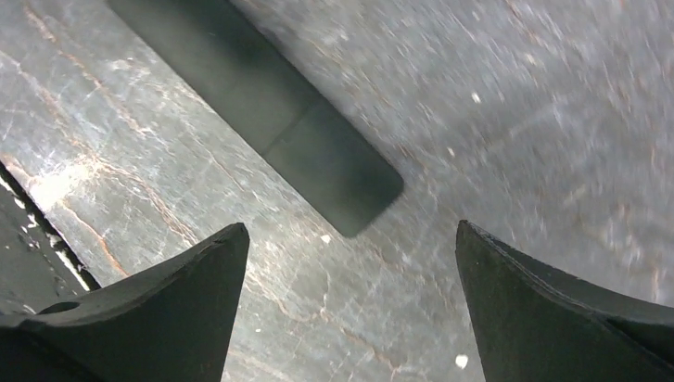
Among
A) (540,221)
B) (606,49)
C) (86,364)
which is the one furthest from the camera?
(540,221)

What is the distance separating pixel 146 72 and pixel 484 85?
6.08 inches

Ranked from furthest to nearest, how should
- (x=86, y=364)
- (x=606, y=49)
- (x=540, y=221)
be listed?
(x=540, y=221) > (x=606, y=49) > (x=86, y=364)

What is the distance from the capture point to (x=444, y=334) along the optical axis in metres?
0.207

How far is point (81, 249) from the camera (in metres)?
0.219

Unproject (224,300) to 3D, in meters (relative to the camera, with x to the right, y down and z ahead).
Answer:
(-0.034, 0.034, 0.124)

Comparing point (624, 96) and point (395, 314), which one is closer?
point (624, 96)

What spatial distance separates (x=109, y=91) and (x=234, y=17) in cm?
7.3

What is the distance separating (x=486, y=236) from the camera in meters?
0.122

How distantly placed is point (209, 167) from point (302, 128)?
0.051 m

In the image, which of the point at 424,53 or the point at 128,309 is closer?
the point at 128,309

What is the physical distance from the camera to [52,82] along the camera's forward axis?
7.72 inches

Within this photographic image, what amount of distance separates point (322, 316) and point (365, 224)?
0.057 metres

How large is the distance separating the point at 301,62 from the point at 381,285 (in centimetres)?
11.5

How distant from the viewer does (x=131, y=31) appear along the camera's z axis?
18.5cm

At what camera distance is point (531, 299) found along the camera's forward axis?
0.084m

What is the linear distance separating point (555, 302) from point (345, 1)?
0.476ft

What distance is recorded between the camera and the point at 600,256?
0.610ft

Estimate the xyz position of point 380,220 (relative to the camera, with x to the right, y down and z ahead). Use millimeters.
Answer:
(22, 14, 195)

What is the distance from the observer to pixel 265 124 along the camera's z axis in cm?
18.7

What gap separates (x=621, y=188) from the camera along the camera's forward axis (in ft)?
0.579

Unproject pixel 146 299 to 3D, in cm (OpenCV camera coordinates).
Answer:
(-3.7, 2.2, 8.1)

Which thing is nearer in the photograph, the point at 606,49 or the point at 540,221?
the point at 606,49
